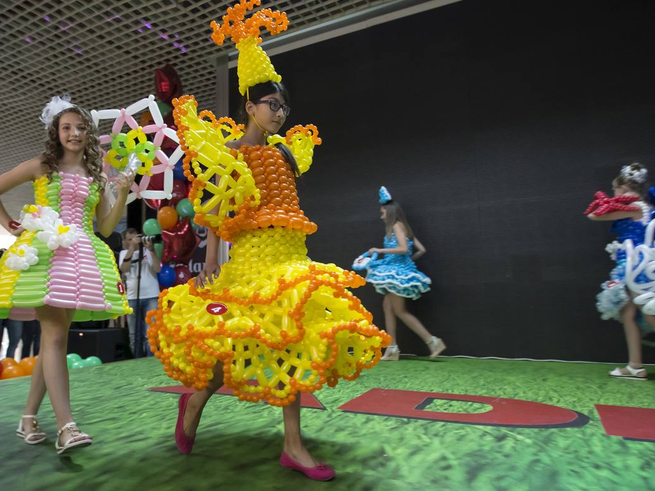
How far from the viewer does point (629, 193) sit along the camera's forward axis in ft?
10.2

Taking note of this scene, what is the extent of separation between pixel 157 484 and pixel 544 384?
2.45m

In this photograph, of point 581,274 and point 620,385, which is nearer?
point 620,385

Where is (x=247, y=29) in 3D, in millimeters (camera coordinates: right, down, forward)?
(-309, -838, 1799)

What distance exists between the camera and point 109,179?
231 centimetres

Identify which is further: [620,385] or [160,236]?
[160,236]

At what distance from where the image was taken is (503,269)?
13.9 ft

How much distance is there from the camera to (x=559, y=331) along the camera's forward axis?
13.0 feet

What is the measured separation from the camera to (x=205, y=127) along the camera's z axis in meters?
1.64

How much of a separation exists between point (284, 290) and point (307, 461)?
572mm

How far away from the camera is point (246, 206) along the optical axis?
5.42 ft

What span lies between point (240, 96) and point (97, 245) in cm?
398

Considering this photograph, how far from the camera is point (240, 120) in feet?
6.31

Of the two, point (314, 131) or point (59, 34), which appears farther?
point (59, 34)

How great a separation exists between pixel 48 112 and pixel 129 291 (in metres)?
3.66

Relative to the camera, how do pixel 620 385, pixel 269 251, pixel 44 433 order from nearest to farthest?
1. pixel 269 251
2. pixel 44 433
3. pixel 620 385

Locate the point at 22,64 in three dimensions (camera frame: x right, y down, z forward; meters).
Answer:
(-3.60, -2.14, 5.58)

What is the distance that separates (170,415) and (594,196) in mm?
3634

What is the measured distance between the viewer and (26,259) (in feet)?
6.05

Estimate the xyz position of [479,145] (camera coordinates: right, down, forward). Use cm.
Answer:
(147, -97, 443)

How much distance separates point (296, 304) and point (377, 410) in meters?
1.22

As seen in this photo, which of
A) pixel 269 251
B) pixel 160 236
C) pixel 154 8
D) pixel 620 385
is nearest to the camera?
pixel 269 251

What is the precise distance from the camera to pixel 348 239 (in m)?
5.05
